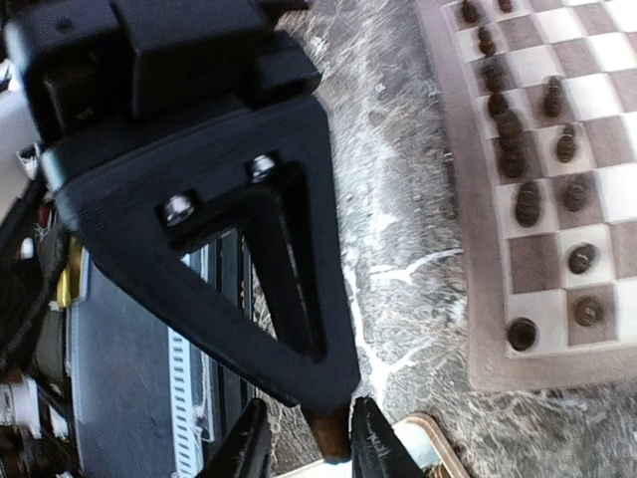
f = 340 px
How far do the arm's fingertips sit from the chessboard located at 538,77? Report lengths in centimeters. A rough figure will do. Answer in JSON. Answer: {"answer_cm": 22}
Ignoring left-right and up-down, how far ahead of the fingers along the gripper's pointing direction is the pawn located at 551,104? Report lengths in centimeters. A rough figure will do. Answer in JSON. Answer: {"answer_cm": 11}
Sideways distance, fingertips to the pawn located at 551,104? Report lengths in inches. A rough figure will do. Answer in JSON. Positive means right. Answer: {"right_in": 5}
